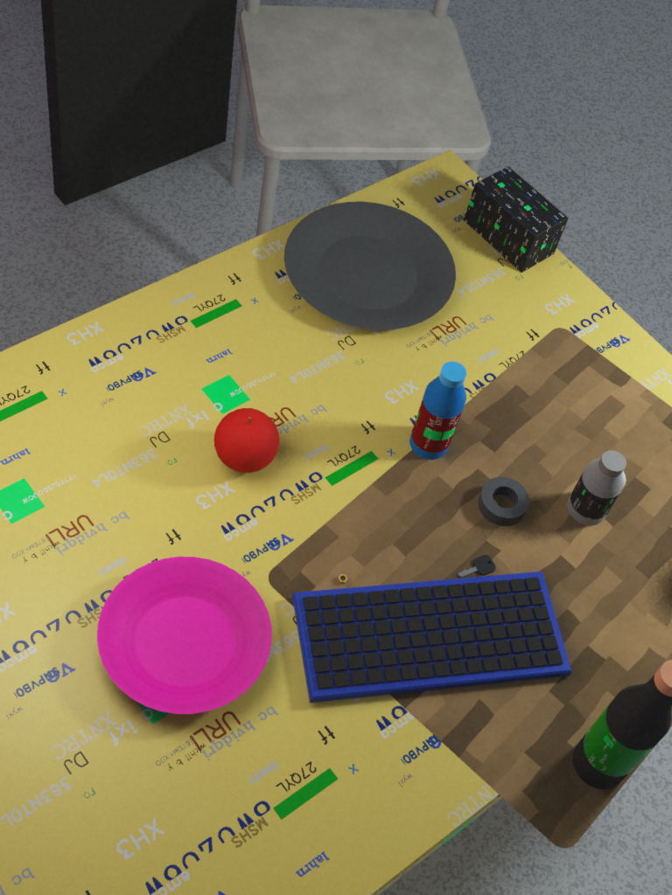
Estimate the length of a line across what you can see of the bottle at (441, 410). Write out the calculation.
Real size ~ 4.9 cm
Opposite edges: (420, 403), (459, 416)
Size in pixels = sqrt((459 - 420)**2 + (416 - 403)**2) = 41 px
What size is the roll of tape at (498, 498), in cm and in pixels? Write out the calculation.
Real size ~ 5.9 cm
Opposite edges: (481, 490), (525, 512)
Size in pixels = sqrt((525 - 481)**2 + (512 - 490)**2) = 49 px
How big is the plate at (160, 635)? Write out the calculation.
Real size ~ 18.8 cm
Opposite edges: (97, 635), (271, 635)
Size in pixels = 271 - 97 = 174 px
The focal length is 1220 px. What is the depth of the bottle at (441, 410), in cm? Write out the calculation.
Distance = focal length * real size / size in pixels = 1220 * 4.9 / 41 = 145.8 cm
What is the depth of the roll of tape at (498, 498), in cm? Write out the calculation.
Distance = focal length * real size / size in pixels = 1220 * 5.9 / 49 = 146.9 cm
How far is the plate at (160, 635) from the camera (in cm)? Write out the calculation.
Distance = focal length * real size / size in pixels = 1220 * 18.8 / 174 = 131.8 cm
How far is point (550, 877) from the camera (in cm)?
195.3
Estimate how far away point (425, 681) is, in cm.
134.2
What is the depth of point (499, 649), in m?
1.37
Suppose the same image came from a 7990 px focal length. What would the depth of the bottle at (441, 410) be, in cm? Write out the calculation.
Distance = focal length * real size / size in pixels = 7990 * 4.9 / 41 = 954.9 cm
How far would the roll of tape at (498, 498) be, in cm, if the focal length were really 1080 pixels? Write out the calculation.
Distance = focal length * real size / size in pixels = 1080 * 5.9 / 49 = 130.0 cm
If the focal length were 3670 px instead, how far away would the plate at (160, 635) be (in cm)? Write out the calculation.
Distance = focal length * real size / size in pixels = 3670 * 18.8 / 174 = 396.5 cm
